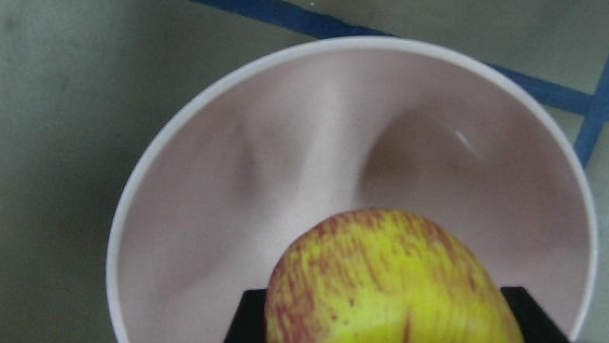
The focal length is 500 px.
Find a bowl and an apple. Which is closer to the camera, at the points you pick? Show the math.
Bowl: pixel (322, 128), depth ≈ 19.6 cm
Apple: pixel (379, 301), depth ≈ 13.2 cm
Comparison: 13.2 < 19.6
Answer: apple
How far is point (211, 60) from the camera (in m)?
0.190
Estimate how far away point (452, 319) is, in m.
0.129
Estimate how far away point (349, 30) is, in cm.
19.1
